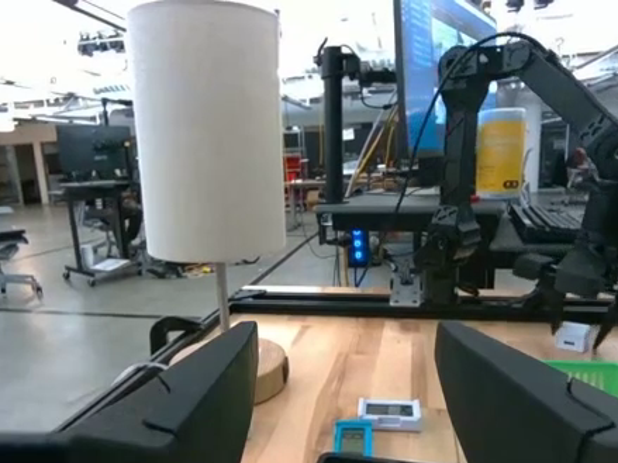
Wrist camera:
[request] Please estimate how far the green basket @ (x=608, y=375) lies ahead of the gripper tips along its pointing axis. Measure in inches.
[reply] About 11.0in.
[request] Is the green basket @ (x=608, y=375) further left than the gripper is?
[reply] No
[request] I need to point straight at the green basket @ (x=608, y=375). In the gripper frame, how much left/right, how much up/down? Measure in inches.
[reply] Right by 11.1in and down by 8.0in.
